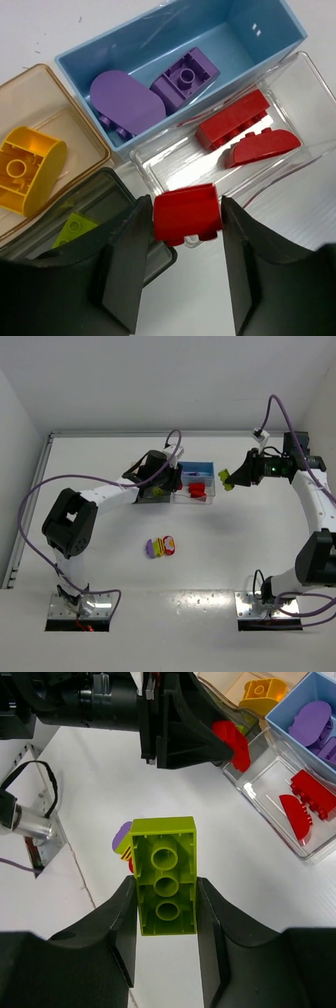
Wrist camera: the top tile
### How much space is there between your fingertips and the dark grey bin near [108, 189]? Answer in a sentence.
That's about 11.8 cm.

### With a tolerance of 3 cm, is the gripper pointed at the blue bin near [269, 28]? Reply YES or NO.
NO

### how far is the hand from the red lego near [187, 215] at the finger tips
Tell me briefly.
Estimated at 1.0 cm.

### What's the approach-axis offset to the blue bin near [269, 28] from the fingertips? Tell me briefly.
15.5 cm in the pointing direction.

